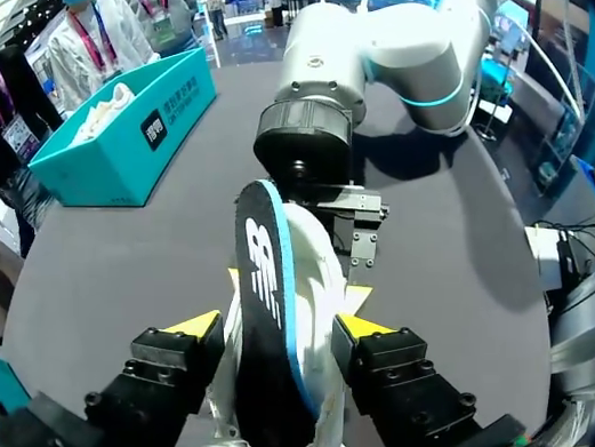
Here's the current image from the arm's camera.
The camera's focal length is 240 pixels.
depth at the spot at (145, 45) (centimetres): 71
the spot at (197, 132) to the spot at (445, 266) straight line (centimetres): 48
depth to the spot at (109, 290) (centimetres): 24
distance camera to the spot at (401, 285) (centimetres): 24
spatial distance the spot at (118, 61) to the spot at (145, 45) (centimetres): 19
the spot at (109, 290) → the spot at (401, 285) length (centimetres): 37
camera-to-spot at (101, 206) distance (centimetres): 34
